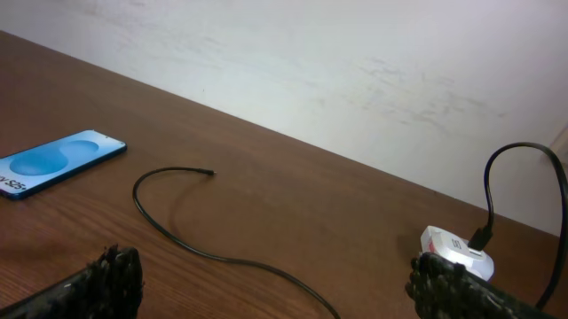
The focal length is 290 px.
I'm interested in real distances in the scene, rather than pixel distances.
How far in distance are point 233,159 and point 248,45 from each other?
0.25m

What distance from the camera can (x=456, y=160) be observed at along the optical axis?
0.57 m

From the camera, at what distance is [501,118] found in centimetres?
51.5

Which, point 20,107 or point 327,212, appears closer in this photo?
point 327,212

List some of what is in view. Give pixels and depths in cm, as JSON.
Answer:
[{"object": "socket", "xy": [448, 245], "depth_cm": 33.8}]

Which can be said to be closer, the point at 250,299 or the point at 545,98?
the point at 250,299

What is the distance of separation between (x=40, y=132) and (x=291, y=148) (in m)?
0.41

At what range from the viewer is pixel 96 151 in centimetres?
40.1

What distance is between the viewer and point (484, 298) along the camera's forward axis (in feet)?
0.21

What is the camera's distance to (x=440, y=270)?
8.2 centimetres

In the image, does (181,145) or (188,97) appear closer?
(181,145)

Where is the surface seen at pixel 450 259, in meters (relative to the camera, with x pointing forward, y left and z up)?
(0.331, -0.196, -0.117)

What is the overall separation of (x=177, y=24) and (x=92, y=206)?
45.1 centimetres

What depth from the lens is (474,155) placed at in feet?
1.82

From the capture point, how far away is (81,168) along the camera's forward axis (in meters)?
0.37

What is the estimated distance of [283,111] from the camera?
0.63 meters

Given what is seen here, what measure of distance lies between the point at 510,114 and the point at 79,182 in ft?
2.25

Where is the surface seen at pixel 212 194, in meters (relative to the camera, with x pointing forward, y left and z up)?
(0.401, 0.096, -0.050)
